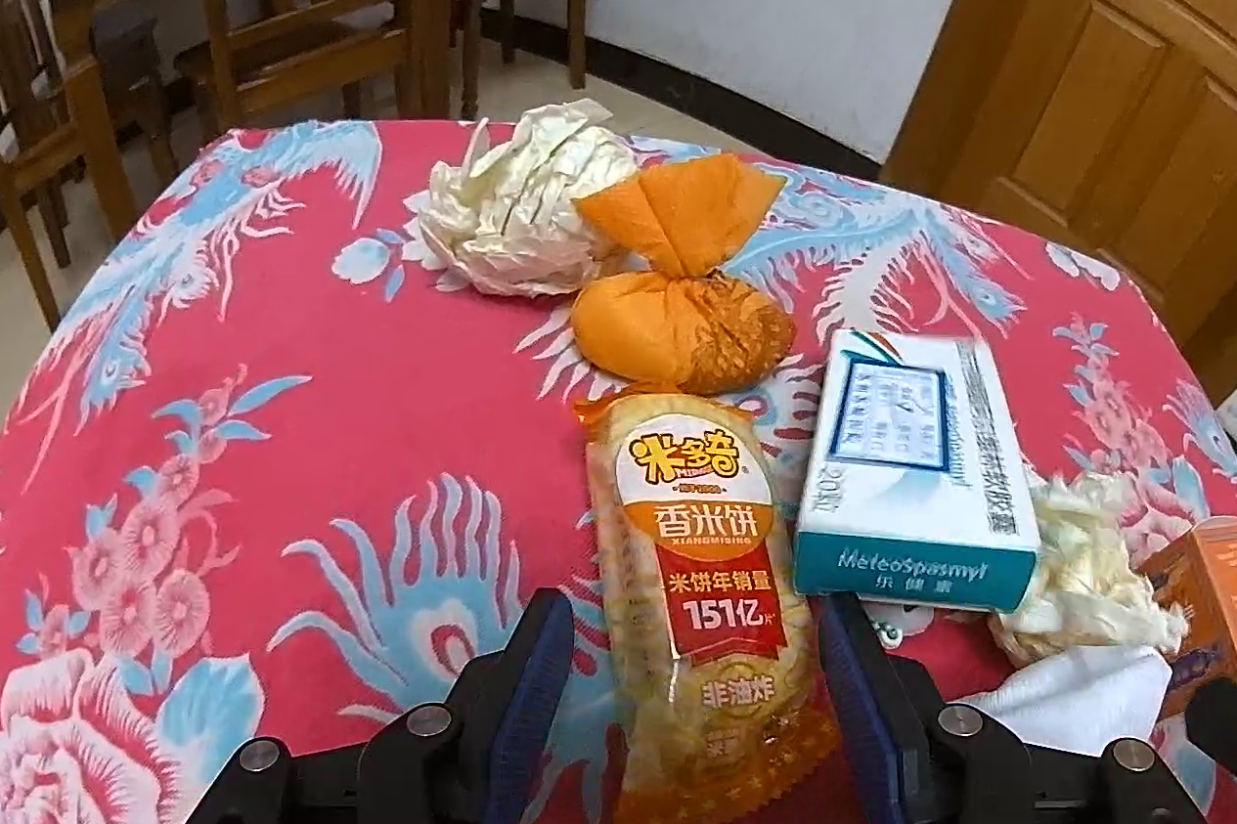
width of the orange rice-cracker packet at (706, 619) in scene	4 cm
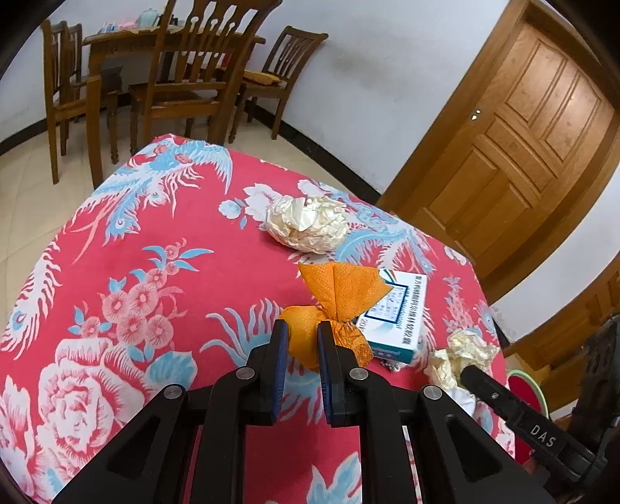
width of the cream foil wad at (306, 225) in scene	5 cm
